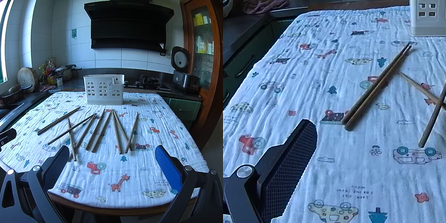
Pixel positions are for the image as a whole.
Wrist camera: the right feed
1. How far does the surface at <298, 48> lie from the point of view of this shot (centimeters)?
52.8 cm
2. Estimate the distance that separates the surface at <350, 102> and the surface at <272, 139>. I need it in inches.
5.0 in
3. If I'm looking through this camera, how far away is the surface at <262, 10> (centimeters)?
85.0 cm
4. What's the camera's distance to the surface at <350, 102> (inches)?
13.8 in
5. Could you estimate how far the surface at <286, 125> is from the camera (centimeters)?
33.6 cm
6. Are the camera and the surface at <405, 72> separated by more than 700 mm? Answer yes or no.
No
